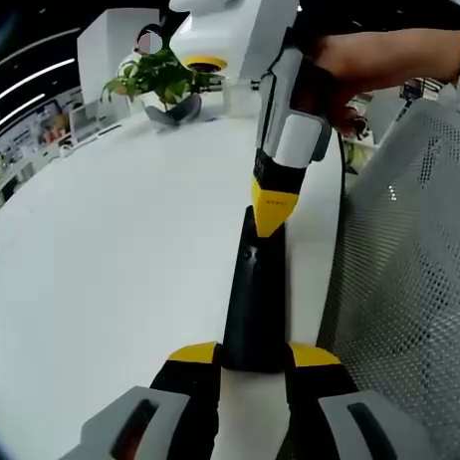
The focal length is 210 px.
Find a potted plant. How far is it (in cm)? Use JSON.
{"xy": [157, 77], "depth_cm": 43.4}
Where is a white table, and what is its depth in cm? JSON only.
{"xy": [106, 241], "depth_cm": 19.7}
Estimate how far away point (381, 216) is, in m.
0.162
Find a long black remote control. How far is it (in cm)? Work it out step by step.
Position in the image: (255, 281)
Edges: (232, 287), (285, 292)
Apparent size = sqrt((285 - 232)**2 + (292 - 287)**2) = 53 px
Real size ~ 3.7 cm
Depth = focal length * real size / apparent size = 210 * 3.7 / 53 = 14.7 cm
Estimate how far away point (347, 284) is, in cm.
16.6
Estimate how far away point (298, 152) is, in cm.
10.6
